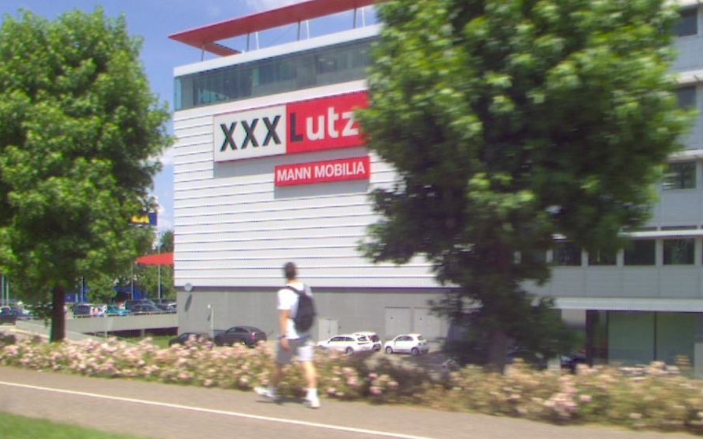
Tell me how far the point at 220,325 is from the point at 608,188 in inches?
2719

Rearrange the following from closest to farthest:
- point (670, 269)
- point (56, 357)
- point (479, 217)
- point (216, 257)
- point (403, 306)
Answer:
point (479, 217)
point (56, 357)
point (670, 269)
point (403, 306)
point (216, 257)

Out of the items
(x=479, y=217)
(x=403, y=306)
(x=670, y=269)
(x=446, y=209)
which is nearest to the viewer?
(x=479, y=217)

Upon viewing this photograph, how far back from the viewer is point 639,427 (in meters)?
7.58

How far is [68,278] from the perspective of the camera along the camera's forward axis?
17.8 meters

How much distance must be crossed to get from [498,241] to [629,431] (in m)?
3.51

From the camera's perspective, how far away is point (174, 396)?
10762 mm

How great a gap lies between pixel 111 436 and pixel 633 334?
35.2m

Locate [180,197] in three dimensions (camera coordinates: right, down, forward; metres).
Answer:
(-17.19, -2.11, 79.43)

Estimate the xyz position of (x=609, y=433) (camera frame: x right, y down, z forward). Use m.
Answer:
(2.60, 2.07, 7.50)

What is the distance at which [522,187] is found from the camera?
9070 mm

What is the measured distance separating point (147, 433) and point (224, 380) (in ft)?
13.5

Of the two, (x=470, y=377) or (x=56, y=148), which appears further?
(x=56, y=148)

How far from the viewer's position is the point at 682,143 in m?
9.03

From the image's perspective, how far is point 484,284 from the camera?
981 centimetres

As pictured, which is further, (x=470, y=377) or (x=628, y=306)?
(x=628, y=306)

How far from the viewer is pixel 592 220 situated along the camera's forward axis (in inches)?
374

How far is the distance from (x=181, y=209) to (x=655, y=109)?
73484 mm

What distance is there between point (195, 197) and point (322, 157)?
1602 centimetres

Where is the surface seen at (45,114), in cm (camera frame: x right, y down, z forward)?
(-615, -200, 1609)

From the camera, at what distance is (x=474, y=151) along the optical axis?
8.69 m

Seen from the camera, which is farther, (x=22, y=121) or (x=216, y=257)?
(x=216, y=257)

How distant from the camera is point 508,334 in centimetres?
1036
